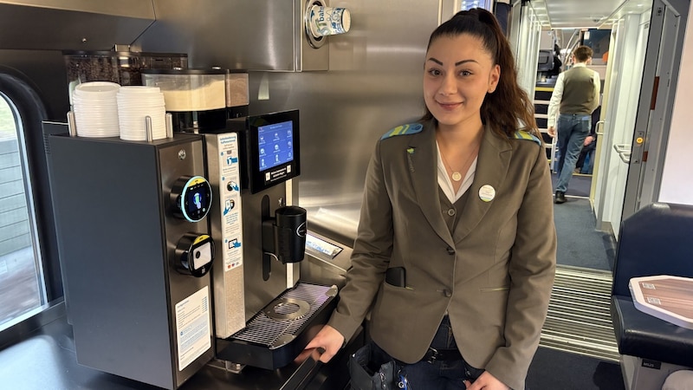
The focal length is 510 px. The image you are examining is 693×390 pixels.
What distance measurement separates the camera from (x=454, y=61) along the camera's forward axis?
1.09 m

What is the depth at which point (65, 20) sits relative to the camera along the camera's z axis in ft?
4.03

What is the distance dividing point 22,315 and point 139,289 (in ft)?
1.93

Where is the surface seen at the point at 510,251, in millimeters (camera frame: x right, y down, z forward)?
(376, 130, 1177)

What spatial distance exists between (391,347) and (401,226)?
0.96ft

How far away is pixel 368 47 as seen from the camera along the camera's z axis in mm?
1609

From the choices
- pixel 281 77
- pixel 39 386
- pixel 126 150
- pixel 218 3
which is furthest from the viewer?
pixel 281 77

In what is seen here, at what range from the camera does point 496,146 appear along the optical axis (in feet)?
3.77

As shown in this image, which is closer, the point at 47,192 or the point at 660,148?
the point at 47,192

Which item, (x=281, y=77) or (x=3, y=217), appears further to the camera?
(x=281, y=77)

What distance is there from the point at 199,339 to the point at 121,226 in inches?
11.5

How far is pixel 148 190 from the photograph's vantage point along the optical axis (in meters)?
0.96

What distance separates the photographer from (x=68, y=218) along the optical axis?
1050mm

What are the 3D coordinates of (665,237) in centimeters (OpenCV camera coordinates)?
(137, 18, 221)

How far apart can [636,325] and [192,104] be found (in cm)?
190

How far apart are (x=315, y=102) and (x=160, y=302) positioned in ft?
2.90

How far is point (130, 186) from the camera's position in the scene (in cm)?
97

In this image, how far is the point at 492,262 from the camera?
1.15 metres

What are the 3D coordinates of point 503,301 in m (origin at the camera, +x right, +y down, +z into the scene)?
(0.36, 0.24, 1.18)

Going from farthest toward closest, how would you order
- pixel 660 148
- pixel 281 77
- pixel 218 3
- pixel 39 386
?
pixel 660 148 → pixel 281 77 → pixel 218 3 → pixel 39 386

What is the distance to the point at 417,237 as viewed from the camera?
3.88ft

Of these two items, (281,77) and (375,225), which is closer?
(375,225)

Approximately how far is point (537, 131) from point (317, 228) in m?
0.85
